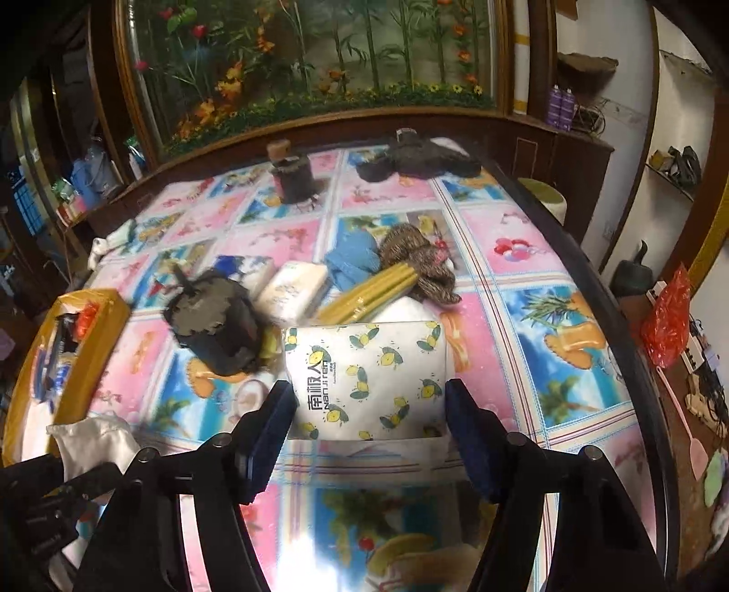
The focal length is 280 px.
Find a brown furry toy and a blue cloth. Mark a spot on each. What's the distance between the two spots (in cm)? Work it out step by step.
Brown furry toy: at (403, 243), depth ≈ 20.9 cm
Blue cloth: at (353, 260), depth ≈ 21.1 cm
Difference across the image ≈ 4.1 cm
Depth difference = 21.1 - 20.9 = 0.2 cm
Total distance = sqrt(difference across the image^2 + depth difference^2) = sqrt(4.1^2 + 0.2^2) = 4.1 cm
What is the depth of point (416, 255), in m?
0.200
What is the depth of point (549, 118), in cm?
85.8
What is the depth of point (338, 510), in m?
0.132
